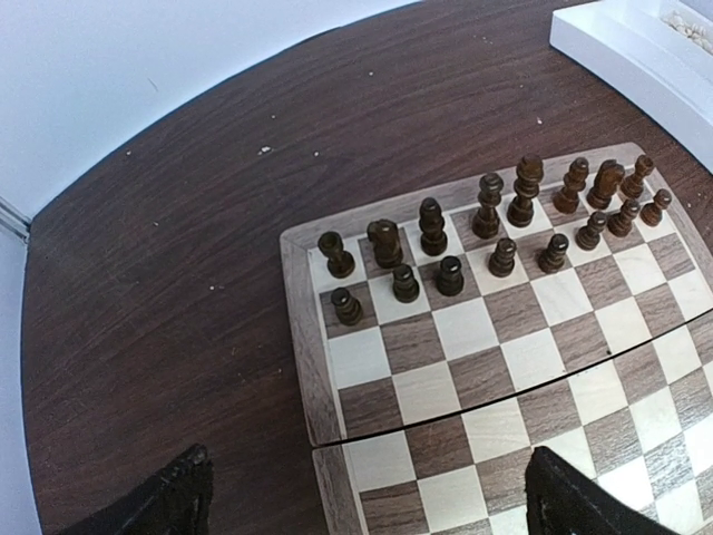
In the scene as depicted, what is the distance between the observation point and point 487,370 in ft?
0.618

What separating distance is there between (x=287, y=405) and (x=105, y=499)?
7.30 inches

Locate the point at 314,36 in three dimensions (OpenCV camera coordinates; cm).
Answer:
(-6.8, -31.4, 41.5)

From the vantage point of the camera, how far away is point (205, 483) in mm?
88

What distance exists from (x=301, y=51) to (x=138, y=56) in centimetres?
21.0

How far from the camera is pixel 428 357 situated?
0.198m

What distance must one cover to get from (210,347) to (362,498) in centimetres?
15.3

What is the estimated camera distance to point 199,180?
332mm

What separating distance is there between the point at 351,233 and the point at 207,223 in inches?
5.67

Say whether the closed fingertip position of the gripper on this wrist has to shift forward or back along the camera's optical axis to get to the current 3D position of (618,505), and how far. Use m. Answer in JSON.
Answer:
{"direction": "back", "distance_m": 0.036}

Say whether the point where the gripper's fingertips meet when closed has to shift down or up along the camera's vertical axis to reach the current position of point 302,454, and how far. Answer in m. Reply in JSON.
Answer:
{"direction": "down", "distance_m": 0.055}

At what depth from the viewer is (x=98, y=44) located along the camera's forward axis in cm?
31.0

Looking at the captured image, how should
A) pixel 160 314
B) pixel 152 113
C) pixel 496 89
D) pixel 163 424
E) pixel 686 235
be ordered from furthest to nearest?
pixel 152 113 > pixel 496 89 > pixel 160 314 > pixel 163 424 > pixel 686 235

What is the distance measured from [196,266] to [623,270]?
31.2cm

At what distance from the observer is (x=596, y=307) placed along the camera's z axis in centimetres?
19.0

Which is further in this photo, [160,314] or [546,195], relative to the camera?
[160,314]

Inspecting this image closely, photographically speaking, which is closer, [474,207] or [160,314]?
[474,207]

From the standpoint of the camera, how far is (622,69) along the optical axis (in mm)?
269

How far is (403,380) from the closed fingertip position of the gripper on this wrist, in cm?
10.4

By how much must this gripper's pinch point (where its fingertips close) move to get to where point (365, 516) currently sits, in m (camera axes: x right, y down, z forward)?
(-0.002, 0.070, 0.073)

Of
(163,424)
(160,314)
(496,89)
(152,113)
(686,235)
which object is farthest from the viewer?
(152,113)

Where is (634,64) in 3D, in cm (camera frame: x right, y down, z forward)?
(25.3, -20.2, 25.2)

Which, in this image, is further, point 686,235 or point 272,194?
point 272,194

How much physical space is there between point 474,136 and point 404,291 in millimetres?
166

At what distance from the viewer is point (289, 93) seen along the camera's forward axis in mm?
365

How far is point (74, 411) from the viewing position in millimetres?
250

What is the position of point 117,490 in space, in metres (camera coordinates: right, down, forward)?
(-0.194, 0.165, 0.214)
